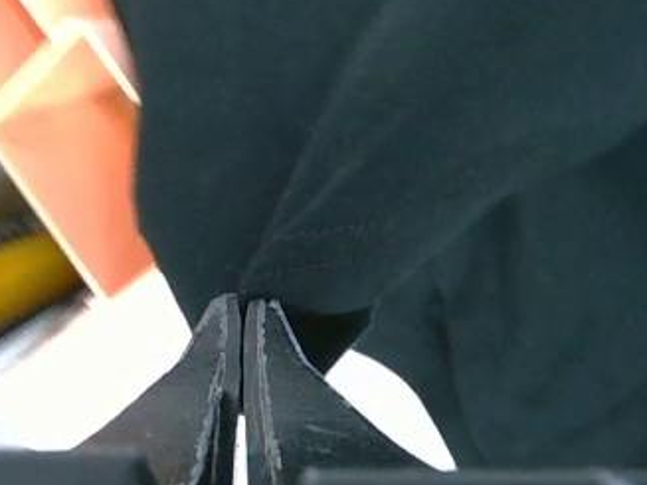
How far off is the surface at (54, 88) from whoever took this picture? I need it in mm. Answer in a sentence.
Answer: Seen from the camera, the surface at (54, 88) lies at a depth of 286 mm.
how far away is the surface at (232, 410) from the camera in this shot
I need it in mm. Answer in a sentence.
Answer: The depth of the surface at (232, 410) is 91 mm.
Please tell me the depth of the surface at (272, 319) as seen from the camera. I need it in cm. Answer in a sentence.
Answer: The distance from the camera to the surface at (272, 319) is 12.5 cm.
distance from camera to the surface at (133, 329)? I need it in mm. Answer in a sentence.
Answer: The camera is separated from the surface at (133, 329) by 395 mm.
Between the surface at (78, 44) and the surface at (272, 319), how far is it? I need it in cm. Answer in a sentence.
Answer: The direct distance between the surface at (272, 319) and the surface at (78, 44) works out to 17.5 cm.
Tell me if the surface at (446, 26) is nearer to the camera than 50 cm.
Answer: Yes.
